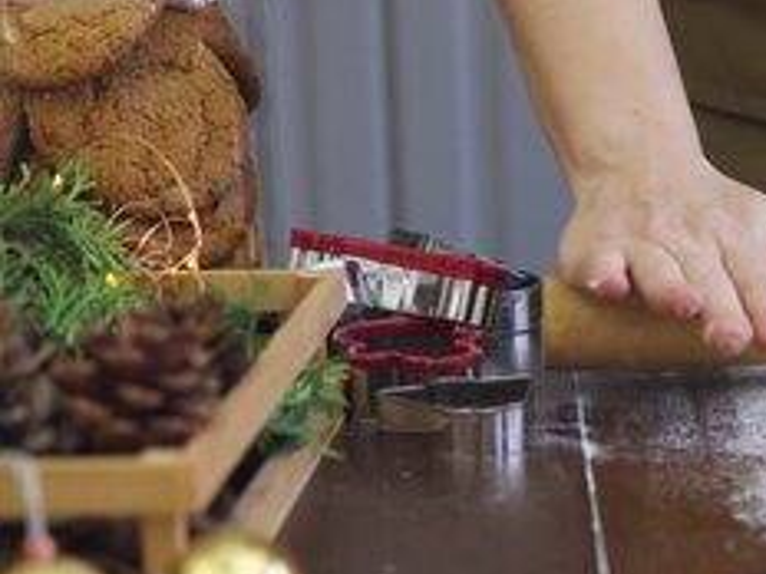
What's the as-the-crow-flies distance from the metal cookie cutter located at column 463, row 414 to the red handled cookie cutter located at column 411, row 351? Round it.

My estimate is 0.1 m.

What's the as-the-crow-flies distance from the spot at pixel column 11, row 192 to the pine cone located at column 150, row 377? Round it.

My estimate is 0.3 m.

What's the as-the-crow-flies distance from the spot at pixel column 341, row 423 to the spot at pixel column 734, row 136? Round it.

My estimate is 0.5 m.

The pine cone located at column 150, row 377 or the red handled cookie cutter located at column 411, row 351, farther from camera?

I'd go with the red handled cookie cutter.

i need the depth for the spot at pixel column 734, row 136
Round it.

The camera is 2.0 m from the spot at pixel column 734, row 136.

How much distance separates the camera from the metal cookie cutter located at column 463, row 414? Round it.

It's roughly 1.6 m from the lens.

